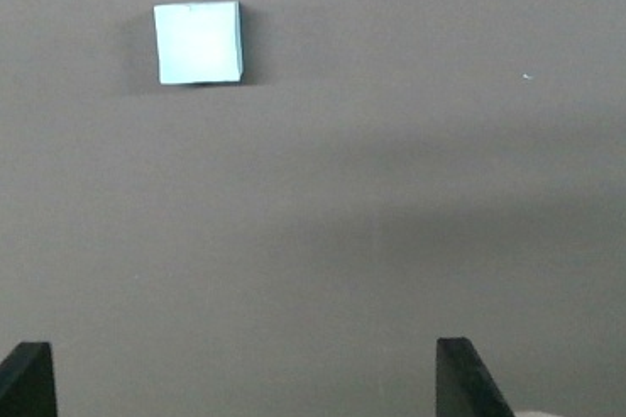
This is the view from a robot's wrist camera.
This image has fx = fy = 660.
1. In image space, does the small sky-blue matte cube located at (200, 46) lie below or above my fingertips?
above
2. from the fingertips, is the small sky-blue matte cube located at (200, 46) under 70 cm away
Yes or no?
yes
